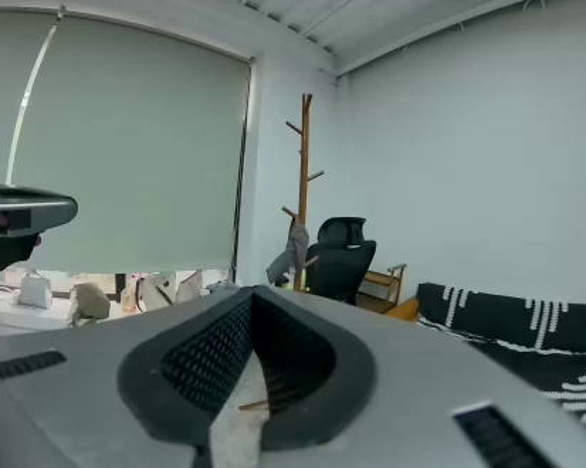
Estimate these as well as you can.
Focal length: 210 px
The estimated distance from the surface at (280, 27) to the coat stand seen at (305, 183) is 1.8 metres.
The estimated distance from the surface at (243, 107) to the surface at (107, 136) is 1.2 metres.
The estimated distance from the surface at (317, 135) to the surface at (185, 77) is 1.4 metres.
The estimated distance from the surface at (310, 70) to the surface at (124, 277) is 2.6 metres.
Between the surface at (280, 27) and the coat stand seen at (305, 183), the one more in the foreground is the coat stand seen at (305, 183).
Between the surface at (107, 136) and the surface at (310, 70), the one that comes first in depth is the surface at (107, 136).
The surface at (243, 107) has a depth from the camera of 1.7 metres.
